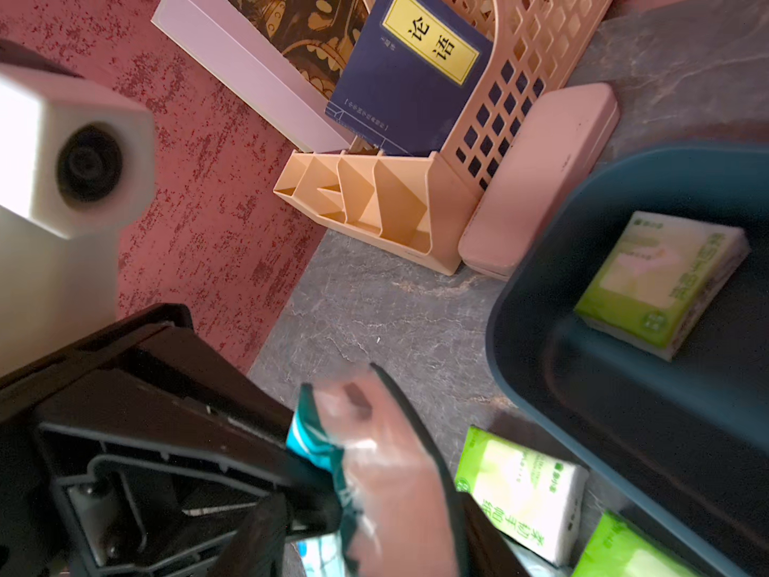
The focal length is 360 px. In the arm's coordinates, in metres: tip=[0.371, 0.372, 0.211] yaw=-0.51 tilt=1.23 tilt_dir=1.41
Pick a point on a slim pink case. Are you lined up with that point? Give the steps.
Slim pink case: at (541, 177)
Where the gripper would land if lowered straight down: (362, 514)
Offset right in the image ≈ 0.055 m
Offset up in the image ≈ 0.242 m
Image right, in the arm's axes = (cos(yaw), sin(yaw)) = (cos(-0.51), sin(-0.51)) = (0.873, -0.488)
Image up, in the arm's axes = (-sin(yaw), cos(yaw)) = (0.488, 0.873)
Move = offset right * image right + offset up * image up = 0.055 * (0.873, -0.488) + 0.242 * (0.488, 0.873) = (0.166, 0.184) m
New position = tip + move = (0.371, 0.372) + (0.166, 0.184) = (0.537, 0.556) m
Distance to move = sqrt(0.166^2 + 0.184^2) = 0.248 m
Lined up (within 0.02 m)? 0.248 >= 0.02, so no
